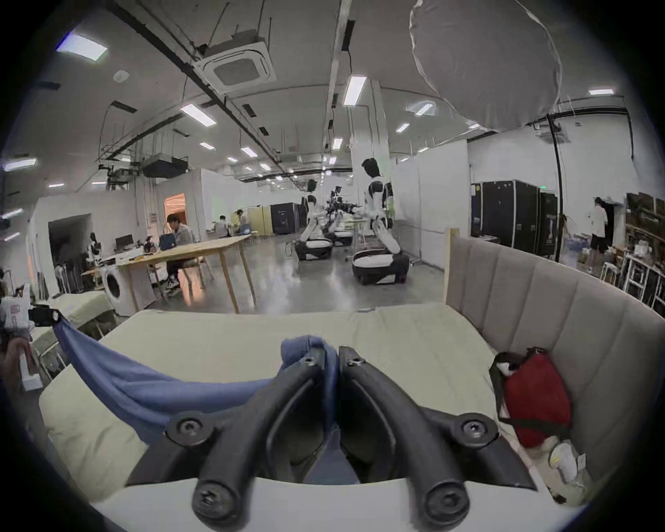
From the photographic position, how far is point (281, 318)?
914 mm

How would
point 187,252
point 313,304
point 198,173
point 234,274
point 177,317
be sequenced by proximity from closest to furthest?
point 177,317 → point 187,252 → point 313,304 → point 234,274 → point 198,173

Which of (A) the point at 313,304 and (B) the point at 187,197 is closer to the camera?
(A) the point at 313,304

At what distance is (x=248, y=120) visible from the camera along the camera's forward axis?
5.82 meters

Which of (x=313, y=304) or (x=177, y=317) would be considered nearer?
(x=177, y=317)

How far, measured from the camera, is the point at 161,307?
2032 millimetres

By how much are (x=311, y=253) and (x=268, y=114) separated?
19.938 feet

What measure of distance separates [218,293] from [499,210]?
4937 mm

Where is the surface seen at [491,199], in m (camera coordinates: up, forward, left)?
(1.286, 2.821, -3.049)

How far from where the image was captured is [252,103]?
471.8 cm

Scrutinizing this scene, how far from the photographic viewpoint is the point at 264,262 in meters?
4.07

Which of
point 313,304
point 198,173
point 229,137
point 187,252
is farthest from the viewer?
point 229,137

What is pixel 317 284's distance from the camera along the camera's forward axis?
259.5cm

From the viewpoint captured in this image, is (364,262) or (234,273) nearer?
(364,262)

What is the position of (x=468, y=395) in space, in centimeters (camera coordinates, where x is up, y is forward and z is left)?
(-34.6, 37.0, -36.5)

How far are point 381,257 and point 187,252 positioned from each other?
6.888ft

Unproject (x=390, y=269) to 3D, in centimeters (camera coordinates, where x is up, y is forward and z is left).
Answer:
(-4.2, 223.5, -68.1)

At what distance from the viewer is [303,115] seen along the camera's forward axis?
5.98m

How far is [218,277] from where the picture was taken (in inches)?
129.34

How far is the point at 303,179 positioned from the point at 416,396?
327.14 inches

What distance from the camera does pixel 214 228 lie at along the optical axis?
557.9cm

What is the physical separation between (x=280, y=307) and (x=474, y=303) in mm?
1806

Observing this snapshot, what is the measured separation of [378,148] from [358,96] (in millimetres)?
2065
